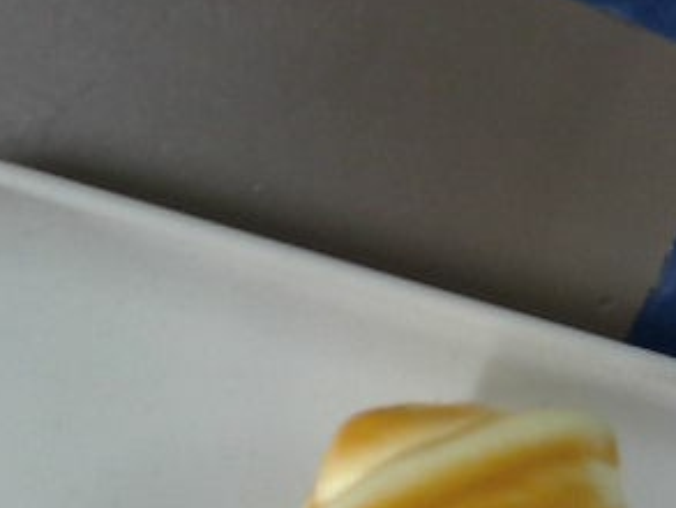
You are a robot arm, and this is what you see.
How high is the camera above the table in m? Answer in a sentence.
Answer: It's 0.169 m up.
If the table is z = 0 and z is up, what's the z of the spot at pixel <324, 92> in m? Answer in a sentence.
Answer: It's 0.000 m up.
